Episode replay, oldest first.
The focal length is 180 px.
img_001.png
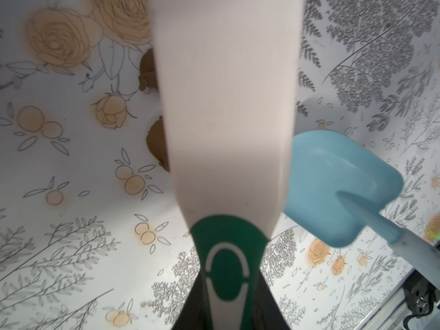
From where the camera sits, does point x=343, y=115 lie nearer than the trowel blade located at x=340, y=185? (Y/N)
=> N
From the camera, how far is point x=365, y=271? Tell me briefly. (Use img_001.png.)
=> Roughly 21.6 cm.
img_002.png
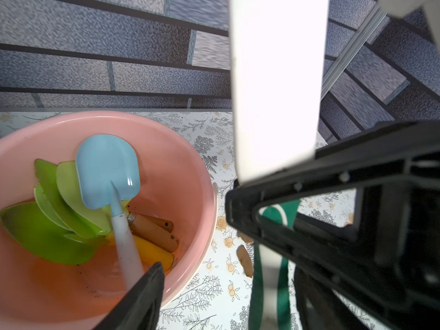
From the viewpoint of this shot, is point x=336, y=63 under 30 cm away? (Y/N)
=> N
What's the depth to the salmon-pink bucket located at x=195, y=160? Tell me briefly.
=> Estimated at 23.4 cm.
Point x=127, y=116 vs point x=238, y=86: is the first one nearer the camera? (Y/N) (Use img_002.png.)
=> N
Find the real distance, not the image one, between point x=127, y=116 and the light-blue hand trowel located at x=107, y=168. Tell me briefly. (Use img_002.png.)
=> Estimated: 6.4 cm.
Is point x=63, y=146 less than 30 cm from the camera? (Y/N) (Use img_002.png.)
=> Y
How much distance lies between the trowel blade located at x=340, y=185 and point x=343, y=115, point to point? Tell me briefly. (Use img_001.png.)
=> About 6.4 cm apart.
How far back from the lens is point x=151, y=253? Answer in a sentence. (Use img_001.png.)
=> The camera is 13.5 cm from point x=151, y=253.
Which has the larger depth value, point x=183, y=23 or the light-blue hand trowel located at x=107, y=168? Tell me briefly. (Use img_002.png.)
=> Point x=183, y=23.
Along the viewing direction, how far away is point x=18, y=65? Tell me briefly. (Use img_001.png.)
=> Estimated at 9.8 cm.
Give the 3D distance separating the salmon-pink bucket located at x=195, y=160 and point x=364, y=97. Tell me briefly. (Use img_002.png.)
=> About 71.7 cm, straight-line.
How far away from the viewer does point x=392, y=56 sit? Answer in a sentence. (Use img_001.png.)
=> The depth is 17.0 cm.
